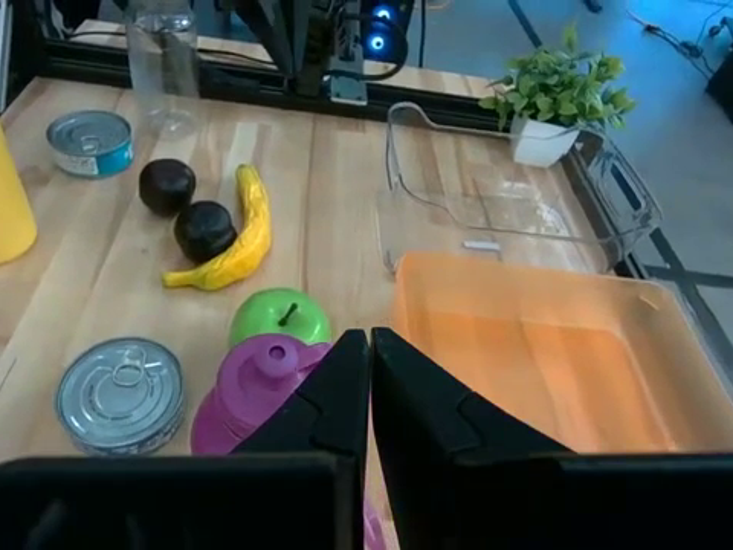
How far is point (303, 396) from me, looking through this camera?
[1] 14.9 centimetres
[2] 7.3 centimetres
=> [2]
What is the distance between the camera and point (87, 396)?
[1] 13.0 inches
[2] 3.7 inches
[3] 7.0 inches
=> [1]
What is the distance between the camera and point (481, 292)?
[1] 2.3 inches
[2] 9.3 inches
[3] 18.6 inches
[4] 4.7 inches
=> [3]
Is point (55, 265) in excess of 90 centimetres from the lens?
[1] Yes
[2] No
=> [2]
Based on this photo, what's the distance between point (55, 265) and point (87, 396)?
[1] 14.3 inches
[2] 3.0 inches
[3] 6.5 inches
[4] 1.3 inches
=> [3]
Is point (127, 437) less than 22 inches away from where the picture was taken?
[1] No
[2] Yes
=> [2]
